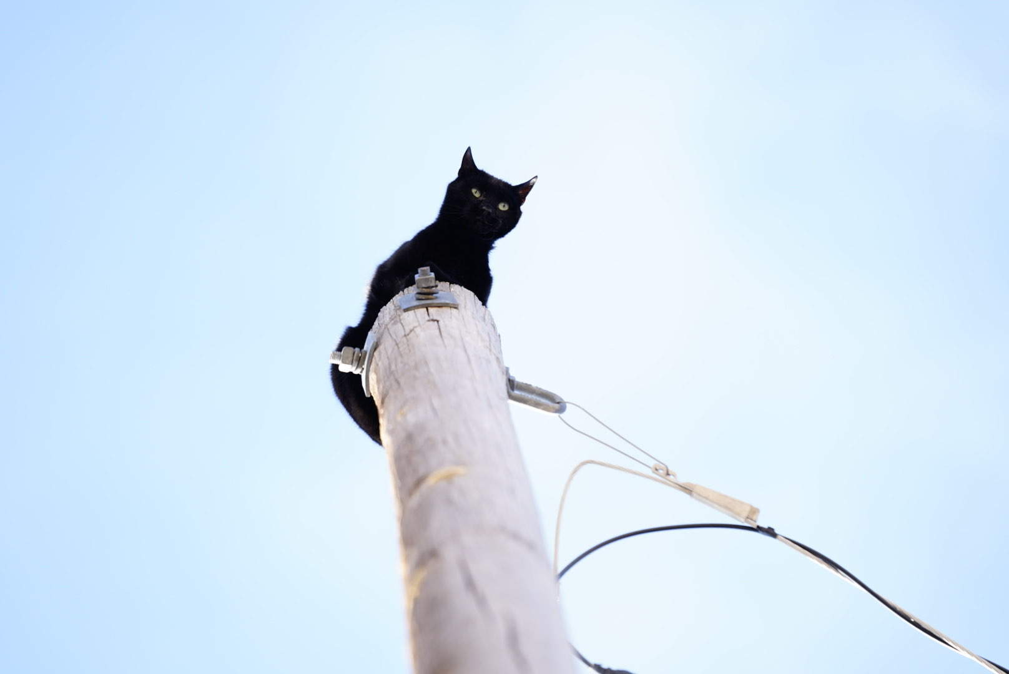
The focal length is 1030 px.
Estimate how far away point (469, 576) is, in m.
0.769
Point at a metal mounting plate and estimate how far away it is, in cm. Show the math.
Pixel: (428, 302)
Edges: (399, 302), (456, 299)
Size in pixels = sqrt((456 - 399)^2 + (302 - 299)^2) = 57 px
Physical size: about 6.0 cm
Distance from the camera = focal length * physical size / size in pixels = 1030 * 6.0 / 57 = 108.4 cm
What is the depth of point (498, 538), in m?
0.791
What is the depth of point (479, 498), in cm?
81.4
